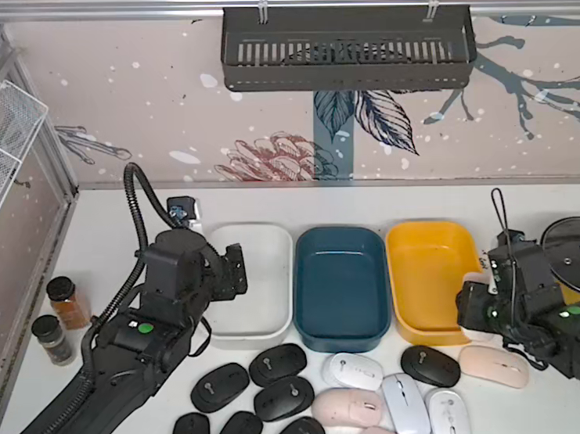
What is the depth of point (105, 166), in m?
1.240
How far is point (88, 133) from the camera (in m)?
1.182
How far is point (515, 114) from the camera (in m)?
1.158
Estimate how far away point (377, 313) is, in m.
1.017
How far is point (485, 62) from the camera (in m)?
1.067
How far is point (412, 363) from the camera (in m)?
0.930
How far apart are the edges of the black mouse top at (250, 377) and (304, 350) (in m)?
0.100
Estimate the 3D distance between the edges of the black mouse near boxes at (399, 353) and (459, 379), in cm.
10.6
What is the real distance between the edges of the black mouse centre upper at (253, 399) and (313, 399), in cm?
9.5
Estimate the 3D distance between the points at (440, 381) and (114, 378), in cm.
56.9
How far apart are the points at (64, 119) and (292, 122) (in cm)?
46.0
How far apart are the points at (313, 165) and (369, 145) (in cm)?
13.2
